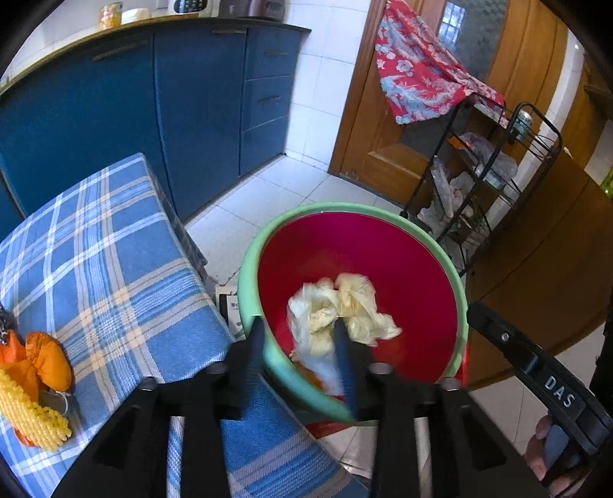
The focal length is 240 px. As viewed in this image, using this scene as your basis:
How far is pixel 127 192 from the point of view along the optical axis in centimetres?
21.3

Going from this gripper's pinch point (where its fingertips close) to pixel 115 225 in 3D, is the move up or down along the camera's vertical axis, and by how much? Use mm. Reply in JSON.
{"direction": "up", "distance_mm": 71}

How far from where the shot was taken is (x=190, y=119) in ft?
2.026

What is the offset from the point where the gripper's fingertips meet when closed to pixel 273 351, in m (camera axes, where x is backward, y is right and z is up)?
(-0.018, -0.018, -0.025)

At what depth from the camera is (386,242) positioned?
30.7 centimetres

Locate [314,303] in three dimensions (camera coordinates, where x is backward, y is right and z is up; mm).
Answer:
(-158, 9, -29)

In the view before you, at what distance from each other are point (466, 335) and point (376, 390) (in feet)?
0.657

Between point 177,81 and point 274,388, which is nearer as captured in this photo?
point 274,388

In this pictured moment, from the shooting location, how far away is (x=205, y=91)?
58.7cm

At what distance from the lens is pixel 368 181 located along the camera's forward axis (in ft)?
3.950

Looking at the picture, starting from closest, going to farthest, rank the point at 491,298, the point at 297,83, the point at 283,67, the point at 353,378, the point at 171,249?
the point at 353,378 < the point at 171,249 < the point at 491,298 < the point at 283,67 < the point at 297,83

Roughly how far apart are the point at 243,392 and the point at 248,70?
1006 millimetres

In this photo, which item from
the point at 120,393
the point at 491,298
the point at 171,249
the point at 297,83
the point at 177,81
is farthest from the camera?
the point at 297,83

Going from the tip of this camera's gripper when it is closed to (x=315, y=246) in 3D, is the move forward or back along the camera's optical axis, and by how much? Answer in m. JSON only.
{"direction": "forward", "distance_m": 0.173}

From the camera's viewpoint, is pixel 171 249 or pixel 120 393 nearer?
pixel 120 393

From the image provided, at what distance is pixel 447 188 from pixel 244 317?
913 millimetres

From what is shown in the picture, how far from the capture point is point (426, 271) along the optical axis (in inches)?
11.08

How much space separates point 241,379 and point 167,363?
0.084 m

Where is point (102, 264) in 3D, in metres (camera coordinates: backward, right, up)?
(-0.155, -0.177, -0.002)

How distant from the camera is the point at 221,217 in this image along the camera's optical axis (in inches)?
37.78

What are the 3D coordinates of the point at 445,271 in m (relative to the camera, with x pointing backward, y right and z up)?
(-0.254, 0.179, -0.011)

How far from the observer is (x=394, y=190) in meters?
1.161

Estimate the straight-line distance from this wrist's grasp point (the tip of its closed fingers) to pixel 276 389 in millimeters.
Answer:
56

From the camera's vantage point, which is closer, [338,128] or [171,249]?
[171,249]

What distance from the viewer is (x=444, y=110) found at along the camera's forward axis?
595mm

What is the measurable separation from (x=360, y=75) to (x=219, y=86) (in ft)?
2.049

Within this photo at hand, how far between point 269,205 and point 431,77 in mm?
917
